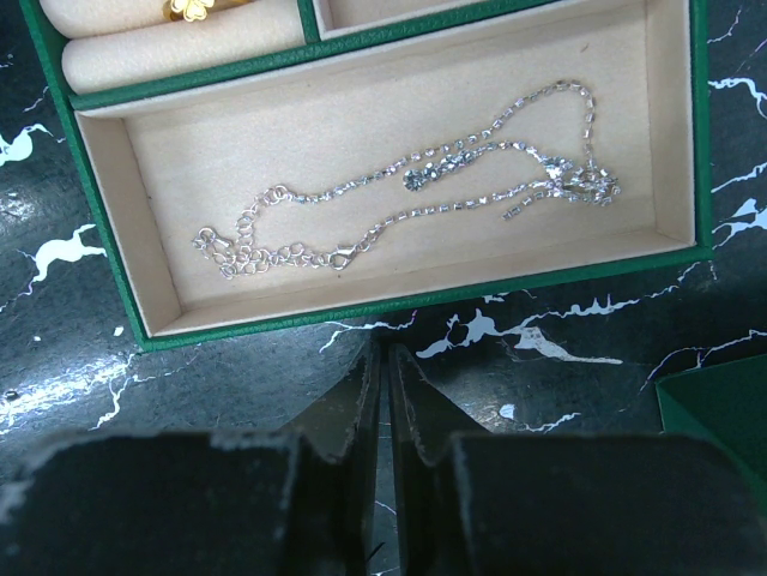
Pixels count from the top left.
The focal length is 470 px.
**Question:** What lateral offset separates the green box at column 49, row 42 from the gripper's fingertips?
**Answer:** Roughly 0.082 m to the left.

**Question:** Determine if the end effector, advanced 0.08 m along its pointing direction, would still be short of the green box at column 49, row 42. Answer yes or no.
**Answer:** No

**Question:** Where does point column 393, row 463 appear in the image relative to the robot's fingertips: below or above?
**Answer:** Point column 393, row 463 appears below the robot's fingertips in the image.

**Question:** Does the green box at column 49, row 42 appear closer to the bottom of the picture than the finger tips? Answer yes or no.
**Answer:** No.

